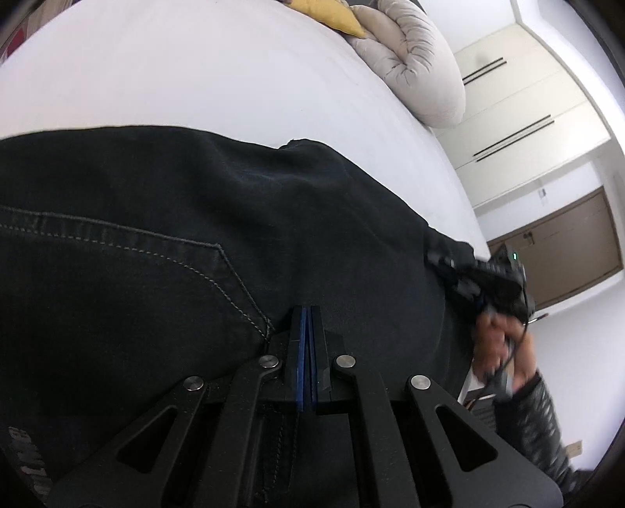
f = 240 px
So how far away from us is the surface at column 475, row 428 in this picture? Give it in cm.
Close to 4.2 centimetres.
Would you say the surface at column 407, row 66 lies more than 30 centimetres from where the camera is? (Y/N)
Y
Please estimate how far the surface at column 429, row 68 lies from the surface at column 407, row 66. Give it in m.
Roughly 0.105 metres.
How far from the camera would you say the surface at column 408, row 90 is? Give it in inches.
Roughly 30.6 inches.
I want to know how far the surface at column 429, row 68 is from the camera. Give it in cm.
65.9 centimetres from the camera.
